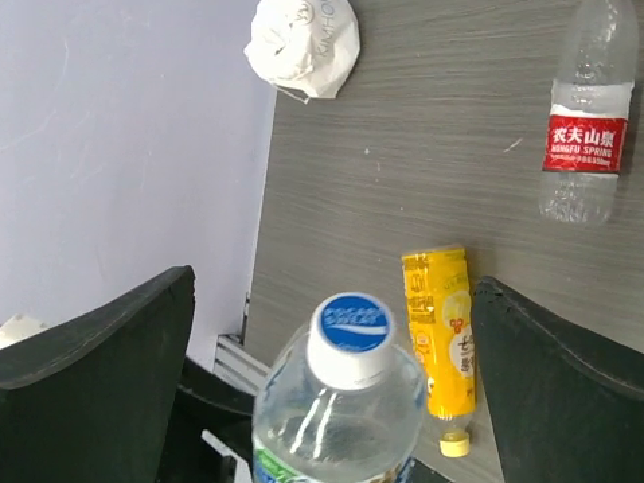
If the blue-white label at column 354, row 320 stays put, does the yellow bottle need a nudge closer to the camera or farther from the camera to meet it? Answer: closer
Are my jaws positioned on the right of the red label at column 581, row 143? Write 1 for yes and 0 for no. Answer: 0
left or right: which way must the yellow bottle be moved to line up with the gripper? Answer: left
If a person carried the blue-white label at column 354, row 320 to the red label at column 581, row 143, would they be moving it farther from the camera or closer to the camera? Answer: farther
Which way, left or right, should the blue-white label at column 354, row 320 be dragged across the image to reach the red label at column 581, row 143? Answer: right
which way does the red label at column 581, row 143 move in the image to get to the blue-white label at column 354, row 320, up or down? Answer: down
